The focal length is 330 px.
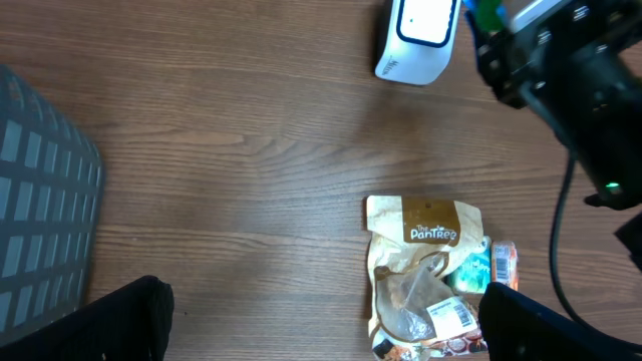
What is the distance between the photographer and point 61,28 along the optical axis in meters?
0.400

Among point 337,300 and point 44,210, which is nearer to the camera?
point 44,210

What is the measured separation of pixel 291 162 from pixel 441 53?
241 mm

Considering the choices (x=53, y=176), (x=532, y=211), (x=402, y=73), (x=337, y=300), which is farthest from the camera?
(x=532, y=211)

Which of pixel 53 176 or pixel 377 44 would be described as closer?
pixel 53 176

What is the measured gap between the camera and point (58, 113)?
0.899ft

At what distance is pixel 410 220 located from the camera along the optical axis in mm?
403

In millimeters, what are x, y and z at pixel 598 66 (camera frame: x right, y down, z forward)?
(199, -83, 232)

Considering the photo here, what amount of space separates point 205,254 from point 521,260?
0.434 meters

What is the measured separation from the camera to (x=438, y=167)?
1.521ft

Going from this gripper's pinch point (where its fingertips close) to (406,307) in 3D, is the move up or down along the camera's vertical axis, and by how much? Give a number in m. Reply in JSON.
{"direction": "down", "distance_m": 0.112}

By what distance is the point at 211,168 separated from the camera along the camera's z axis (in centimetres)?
40.7

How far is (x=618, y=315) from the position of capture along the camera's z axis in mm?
480

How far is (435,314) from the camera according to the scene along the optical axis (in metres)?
0.368

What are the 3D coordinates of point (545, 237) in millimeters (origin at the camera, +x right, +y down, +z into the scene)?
(330, 82, 477)

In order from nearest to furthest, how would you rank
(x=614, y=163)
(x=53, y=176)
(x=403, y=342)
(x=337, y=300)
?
(x=614, y=163) → (x=53, y=176) → (x=403, y=342) → (x=337, y=300)

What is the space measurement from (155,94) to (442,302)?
0.432m

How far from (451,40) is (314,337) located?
41.5 cm

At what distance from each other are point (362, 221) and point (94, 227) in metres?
0.318

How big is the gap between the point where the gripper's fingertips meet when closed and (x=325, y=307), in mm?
335

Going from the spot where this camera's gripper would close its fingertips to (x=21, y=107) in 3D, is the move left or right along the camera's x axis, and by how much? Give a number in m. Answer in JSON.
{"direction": "left", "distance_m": 0.197}

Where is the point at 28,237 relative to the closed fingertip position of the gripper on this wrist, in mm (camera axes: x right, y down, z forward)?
(-209, 6, 135)

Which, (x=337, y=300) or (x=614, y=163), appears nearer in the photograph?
(x=614, y=163)

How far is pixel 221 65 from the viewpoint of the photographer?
42.9cm

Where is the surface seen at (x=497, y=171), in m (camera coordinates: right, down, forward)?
(0.259, -0.015, 0.480)

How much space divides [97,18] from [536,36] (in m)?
0.483

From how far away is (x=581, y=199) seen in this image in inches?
19.69
